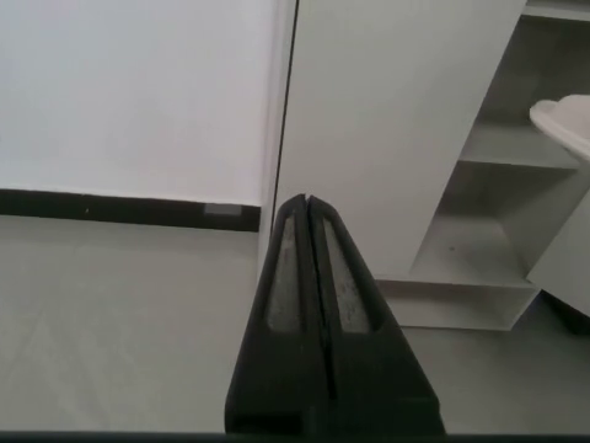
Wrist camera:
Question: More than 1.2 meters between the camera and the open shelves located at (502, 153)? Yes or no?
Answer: No.

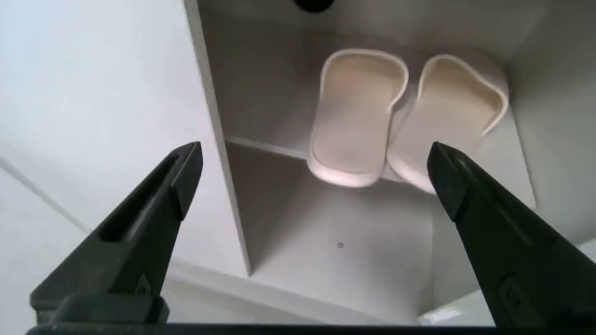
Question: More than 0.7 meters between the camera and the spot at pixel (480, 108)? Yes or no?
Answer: No.

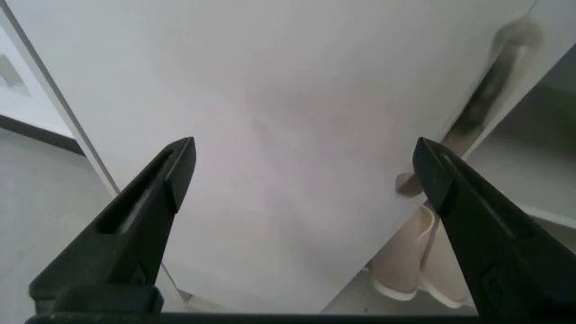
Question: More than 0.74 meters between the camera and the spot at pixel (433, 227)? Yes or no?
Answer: No.

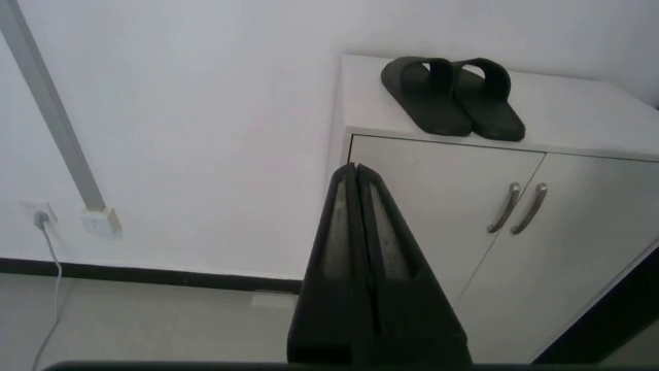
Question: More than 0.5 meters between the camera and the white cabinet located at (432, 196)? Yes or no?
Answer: No.

